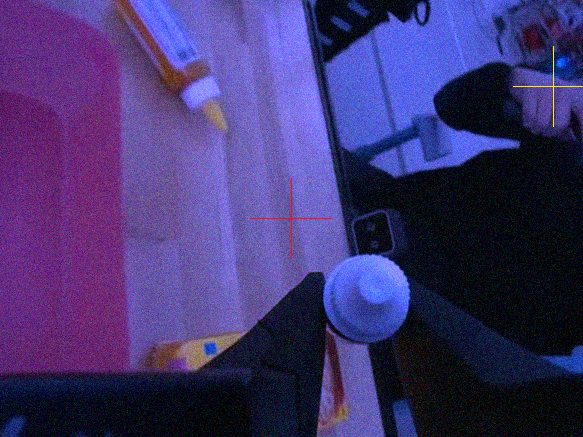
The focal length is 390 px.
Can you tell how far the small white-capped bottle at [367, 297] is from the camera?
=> 7.6 cm
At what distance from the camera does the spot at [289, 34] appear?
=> 44.7 cm
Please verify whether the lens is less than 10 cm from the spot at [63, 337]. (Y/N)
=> N
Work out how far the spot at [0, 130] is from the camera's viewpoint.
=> 22.9 cm
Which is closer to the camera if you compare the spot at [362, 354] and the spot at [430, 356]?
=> The spot at [430, 356]
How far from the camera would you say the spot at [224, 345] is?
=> 23.2 cm
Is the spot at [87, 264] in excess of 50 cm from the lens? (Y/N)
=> N
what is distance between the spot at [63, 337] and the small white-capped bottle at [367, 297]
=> 20.4 cm
